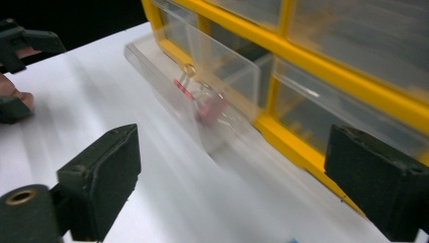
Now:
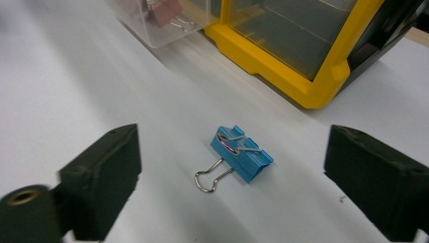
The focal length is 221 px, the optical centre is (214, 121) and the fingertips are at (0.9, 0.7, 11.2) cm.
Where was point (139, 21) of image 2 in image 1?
[189, 121]
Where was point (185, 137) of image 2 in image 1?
out of view
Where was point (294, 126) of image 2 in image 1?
[348, 230]
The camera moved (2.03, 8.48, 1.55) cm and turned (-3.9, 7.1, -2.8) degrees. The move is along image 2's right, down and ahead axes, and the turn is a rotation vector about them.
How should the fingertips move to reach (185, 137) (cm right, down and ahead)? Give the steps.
Same point in image 1: out of view, so can't triangulate
Depth by eye ≈ 18.1 cm
Right of the camera = (x - centre x) · depth / focal length = (185 - 214) · 18.1 / 221 = -2.4 cm
Down from the camera = (y - centre y) · depth / focal length = (137 - 121) · 18.1 / 221 = 1.3 cm
From the fingertips = (right, down, depth) - fingertips = (-2.4, 1.3, 18.1) - (0.9, 0.7, 11.2) = (-3.3, 0.6, 6.9) cm
Would closing now pinch that exact spot? no
